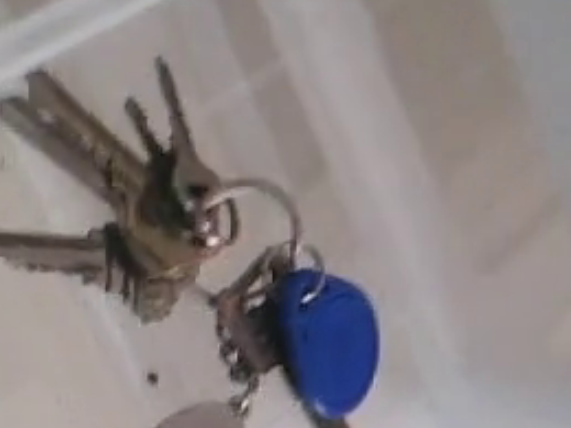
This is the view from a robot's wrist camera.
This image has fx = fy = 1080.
Work out how far the keys seen at 130,216 is from the camera's viewpoint. Answer in inches.
Approx. 8.6 in
Give me the range from the camera to the point at 5,220. Answer in inches.
Approx. 14.4 in
Which is the more faraway one, the point at 482,317 or the point at 18,367?
The point at 18,367
Find a blue fob. Give the pixel, then the depth in inches.
328,343, 9.6 in
